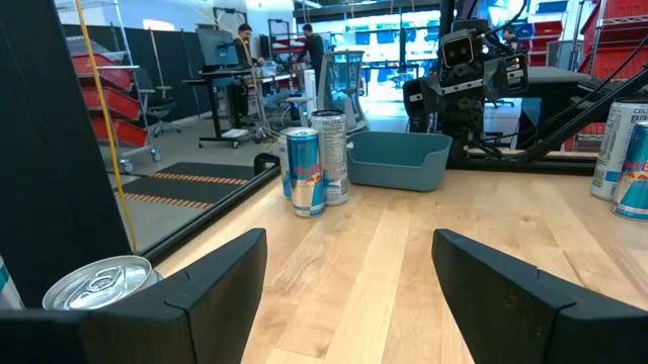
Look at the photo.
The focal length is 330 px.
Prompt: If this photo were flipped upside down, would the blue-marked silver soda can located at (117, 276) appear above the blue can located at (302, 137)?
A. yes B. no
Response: A. yes

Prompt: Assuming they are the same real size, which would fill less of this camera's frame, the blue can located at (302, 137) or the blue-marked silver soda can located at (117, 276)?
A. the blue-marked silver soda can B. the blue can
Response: B. the blue can

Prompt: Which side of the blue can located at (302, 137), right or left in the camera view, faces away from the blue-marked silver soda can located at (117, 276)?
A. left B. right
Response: B. right

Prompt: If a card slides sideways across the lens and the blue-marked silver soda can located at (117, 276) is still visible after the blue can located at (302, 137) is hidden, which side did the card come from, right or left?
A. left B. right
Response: B. right

